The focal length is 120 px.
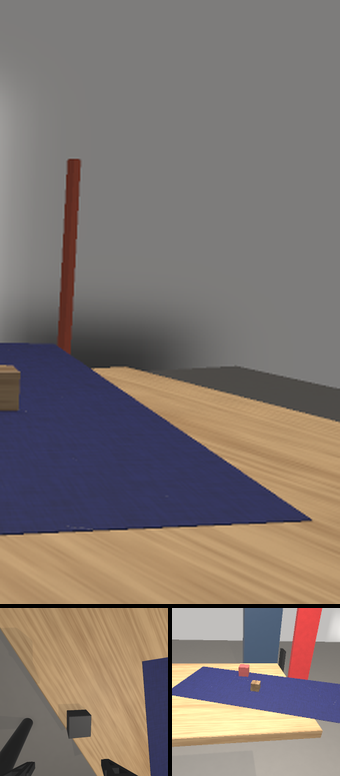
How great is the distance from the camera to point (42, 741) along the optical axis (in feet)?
3.60

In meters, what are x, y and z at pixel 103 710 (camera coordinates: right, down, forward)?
(0.044, 0.042, 0.275)

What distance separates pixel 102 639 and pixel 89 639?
27 mm

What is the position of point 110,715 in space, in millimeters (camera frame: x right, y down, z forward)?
(60, 54, 280)

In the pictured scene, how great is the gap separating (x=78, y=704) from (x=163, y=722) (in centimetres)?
22.8

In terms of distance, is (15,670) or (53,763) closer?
(15,670)

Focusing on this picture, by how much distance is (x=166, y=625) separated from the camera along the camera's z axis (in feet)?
0.93

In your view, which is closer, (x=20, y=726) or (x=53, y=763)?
(x=20, y=726)

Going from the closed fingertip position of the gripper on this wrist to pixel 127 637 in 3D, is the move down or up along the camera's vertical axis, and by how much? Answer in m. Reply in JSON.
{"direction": "up", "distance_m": 0.176}

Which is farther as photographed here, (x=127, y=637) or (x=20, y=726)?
(x=20, y=726)

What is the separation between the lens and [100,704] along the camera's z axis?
0.27 m

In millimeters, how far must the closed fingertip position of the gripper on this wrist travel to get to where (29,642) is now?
209

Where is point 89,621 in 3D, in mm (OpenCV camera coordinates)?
(11, -138, 242)

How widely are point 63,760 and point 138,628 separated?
123.5 centimetres

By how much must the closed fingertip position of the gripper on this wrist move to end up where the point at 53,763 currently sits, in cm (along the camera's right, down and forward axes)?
(-26.9, 60.3, 104.5)

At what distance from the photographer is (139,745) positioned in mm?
309

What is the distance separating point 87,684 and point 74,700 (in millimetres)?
42

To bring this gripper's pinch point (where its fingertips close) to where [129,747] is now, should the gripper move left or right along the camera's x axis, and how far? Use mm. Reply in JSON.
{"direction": "right", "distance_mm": 123}

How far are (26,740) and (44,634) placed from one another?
1.07 meters

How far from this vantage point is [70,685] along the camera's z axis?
25.0 cm

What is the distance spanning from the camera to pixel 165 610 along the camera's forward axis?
0.909ft

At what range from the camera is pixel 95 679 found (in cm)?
26.1

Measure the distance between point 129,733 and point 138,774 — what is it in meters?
0.12

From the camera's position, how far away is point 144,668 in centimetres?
28.3

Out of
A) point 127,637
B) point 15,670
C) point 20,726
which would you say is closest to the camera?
point 127,637

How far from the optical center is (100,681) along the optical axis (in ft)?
0.86

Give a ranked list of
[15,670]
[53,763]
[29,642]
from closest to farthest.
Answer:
[29,642] < [15,670] < [53,763]
